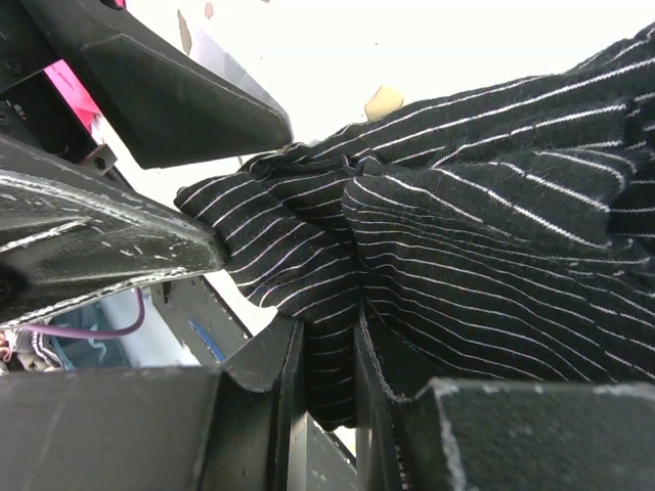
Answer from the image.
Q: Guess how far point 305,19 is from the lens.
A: 13.1cm.
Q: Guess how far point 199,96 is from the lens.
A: 14.8cm.
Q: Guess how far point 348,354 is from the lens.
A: 11.4cm.
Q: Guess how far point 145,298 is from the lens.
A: 44.3cm.
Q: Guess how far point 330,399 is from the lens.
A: 11.9cm.
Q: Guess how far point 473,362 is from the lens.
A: 10.6cm.
